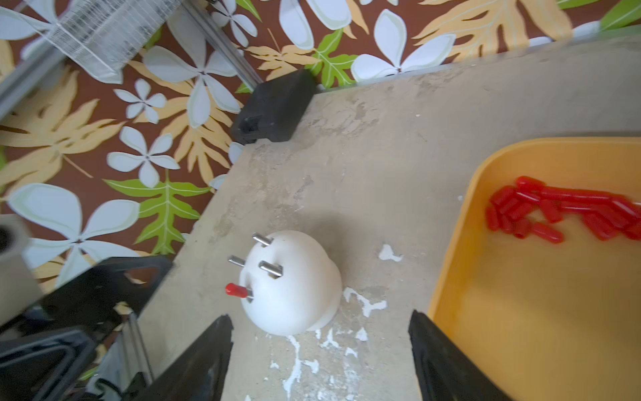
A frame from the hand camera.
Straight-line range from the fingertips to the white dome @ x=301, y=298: 14.5 centimeters.
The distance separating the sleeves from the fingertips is 25.9 centimeters.
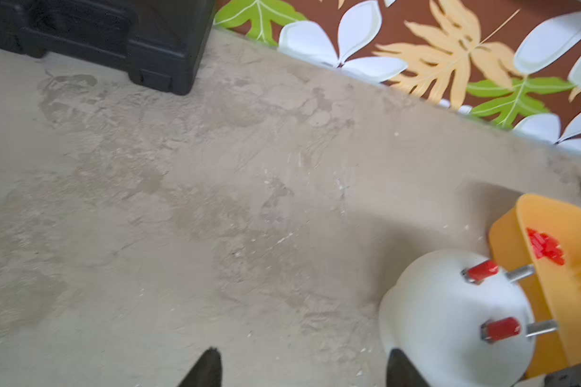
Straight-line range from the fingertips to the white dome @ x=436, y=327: 19.4 centimeters.
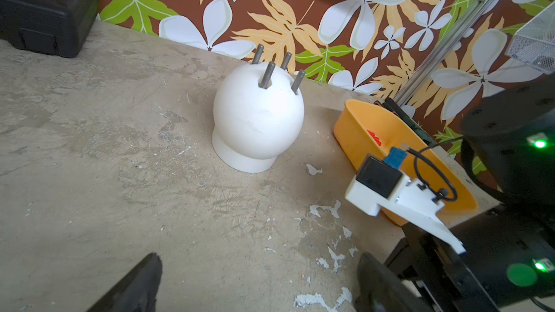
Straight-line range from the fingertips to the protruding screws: 18.9 centimeters.
